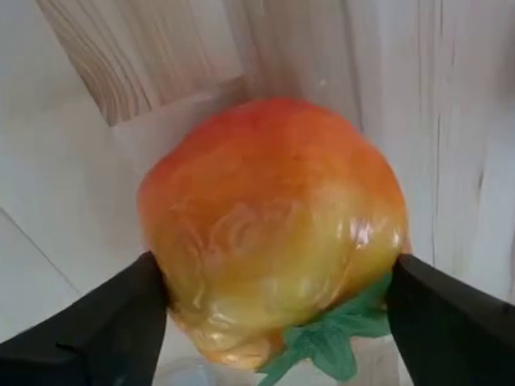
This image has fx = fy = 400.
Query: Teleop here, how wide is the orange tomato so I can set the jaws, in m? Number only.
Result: 0.060
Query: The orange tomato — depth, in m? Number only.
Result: 0.087
